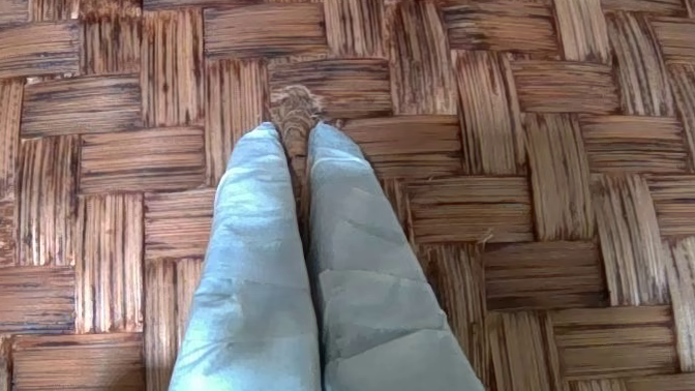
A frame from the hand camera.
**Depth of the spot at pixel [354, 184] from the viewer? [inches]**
4.6 in

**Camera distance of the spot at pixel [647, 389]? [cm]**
14.2 cm

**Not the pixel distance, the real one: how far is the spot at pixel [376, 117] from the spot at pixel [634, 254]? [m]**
0.059 m

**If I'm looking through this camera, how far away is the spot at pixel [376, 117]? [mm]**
142 mm

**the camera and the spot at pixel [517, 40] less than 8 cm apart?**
No

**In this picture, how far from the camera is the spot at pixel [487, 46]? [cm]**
15.1 cm

